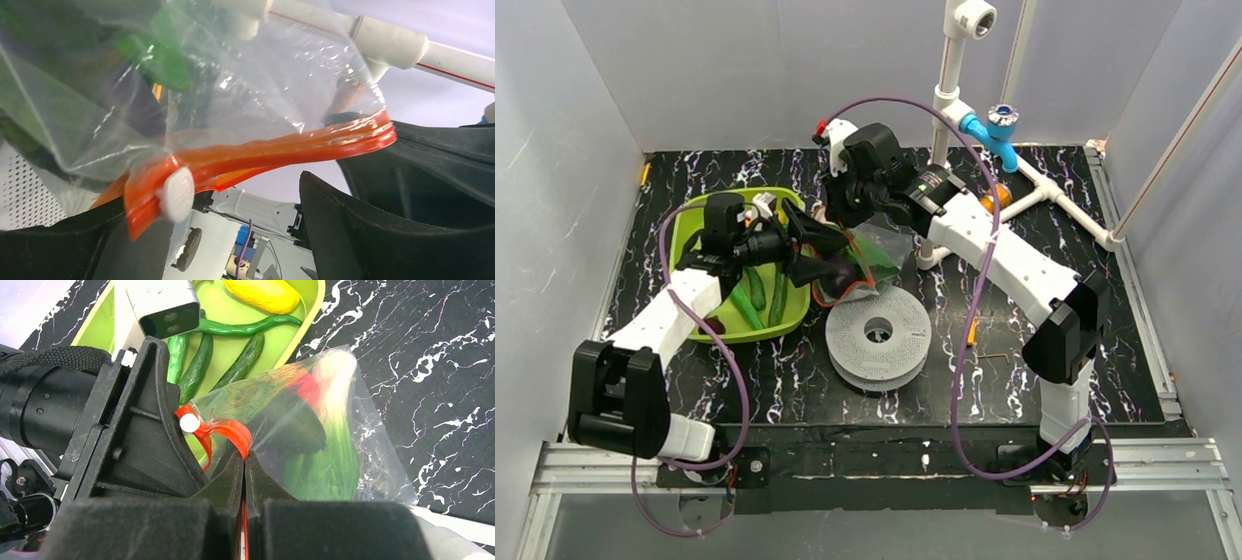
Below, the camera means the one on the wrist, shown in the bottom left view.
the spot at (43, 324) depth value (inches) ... 19
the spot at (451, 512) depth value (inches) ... 14
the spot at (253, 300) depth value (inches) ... 15
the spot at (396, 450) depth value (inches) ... 14
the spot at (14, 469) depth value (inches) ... 18
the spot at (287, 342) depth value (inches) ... 15
